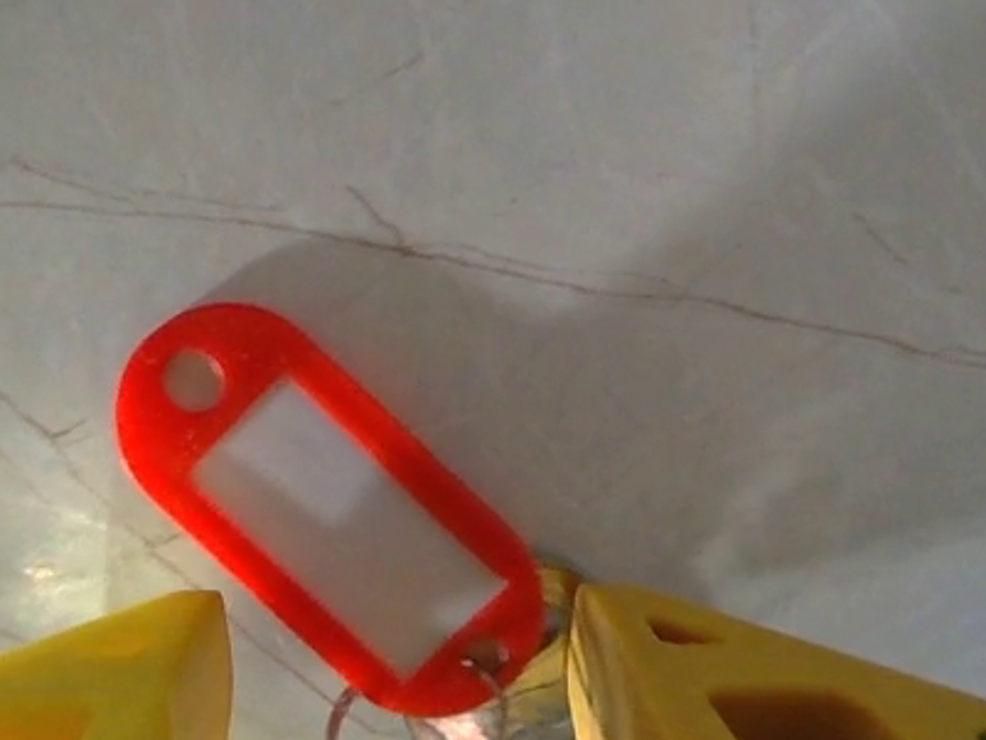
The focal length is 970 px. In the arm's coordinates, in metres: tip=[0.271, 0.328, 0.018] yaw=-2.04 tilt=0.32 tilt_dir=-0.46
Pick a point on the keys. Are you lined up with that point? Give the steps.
Keys: pixel (333, 534)
Going straight down, the gripper lands at: (397, 618)
Offset right in the image ~ -0.006 m
Offset up in the image ~ 0.009 m
Image right, in the arm's axes = (cos(yaw), sin(yaw)) = (cos(-2.04), sin(-2.04)) = (-0.452, -0.892)
Image up, in the arm's axes = (-sin(yaw), cos(yaw)) = (0.892, -0.452)
Move = offset right * image right + offset up * image up = -0.006 * (-0.452, -0.892) + 0.009 * (0.892, -0.452) = (0.011, 0.001) m
Target = tip + move = (0.271, 0.328) + (0.011, 0.001) = (0.282, 0.329) m
Distance to move = sqrt(0.011**2 + 0.001**2) = 0.011 m
Lined up (within 0.02 m)? 0.011 < 0.02, so yes
